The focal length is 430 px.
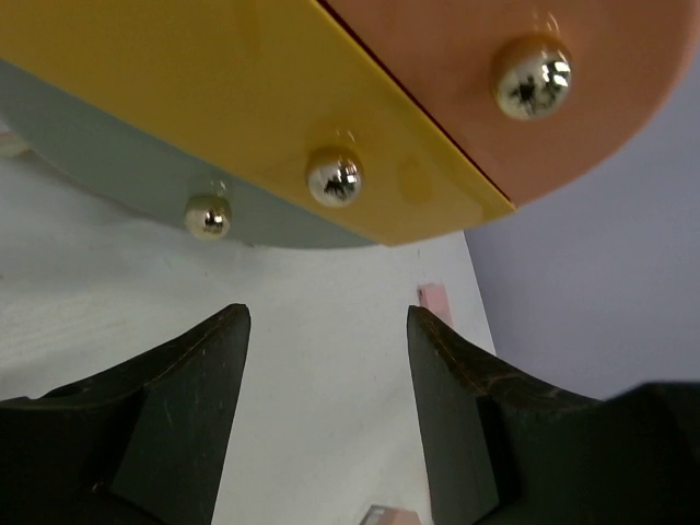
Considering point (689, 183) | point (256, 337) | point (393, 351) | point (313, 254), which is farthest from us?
point (689, 183)

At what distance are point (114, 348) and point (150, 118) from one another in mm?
133

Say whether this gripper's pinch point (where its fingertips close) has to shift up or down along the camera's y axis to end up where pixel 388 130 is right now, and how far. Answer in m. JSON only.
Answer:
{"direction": "up", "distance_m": 0.062}

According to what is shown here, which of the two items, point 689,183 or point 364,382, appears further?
point 689,183

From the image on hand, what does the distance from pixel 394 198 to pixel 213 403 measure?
0.119 m

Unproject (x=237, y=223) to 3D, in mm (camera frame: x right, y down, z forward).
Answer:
(-55, -23, 229)

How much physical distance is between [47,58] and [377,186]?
0.117 meters

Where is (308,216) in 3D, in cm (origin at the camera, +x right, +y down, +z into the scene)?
(-1.7, -2.6, 22.4)

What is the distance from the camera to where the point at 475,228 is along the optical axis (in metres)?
0.705

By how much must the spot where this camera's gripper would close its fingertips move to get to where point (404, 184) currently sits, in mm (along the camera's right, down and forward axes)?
(31, -51, 30)

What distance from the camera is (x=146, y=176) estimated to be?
7.20 inches

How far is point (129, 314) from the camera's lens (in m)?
0.228

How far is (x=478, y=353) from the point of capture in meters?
0.099

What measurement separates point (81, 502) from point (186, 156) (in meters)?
0.133

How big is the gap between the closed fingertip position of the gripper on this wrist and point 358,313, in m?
0.246

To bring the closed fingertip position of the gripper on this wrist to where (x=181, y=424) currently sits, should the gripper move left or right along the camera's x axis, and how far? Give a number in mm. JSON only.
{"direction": "left", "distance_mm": 29}

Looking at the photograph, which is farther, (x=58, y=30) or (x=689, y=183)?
(x=689, y=183)

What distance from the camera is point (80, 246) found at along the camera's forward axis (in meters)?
0.215

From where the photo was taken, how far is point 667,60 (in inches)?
4.59

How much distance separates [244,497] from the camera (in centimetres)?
26.2

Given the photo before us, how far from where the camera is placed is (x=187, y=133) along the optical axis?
5.65 inches

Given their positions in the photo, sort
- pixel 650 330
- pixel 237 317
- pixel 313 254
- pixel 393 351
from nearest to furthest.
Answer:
pixel 237 317, pixel 313 254, pixel 393 351, pixel 650 330

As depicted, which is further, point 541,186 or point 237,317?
point 541,186

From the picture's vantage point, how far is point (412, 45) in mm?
110

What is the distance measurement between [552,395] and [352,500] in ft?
1.032

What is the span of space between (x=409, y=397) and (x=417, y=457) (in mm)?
58

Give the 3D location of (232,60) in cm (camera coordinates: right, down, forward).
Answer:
(-2.9, -5.5, 11.4)
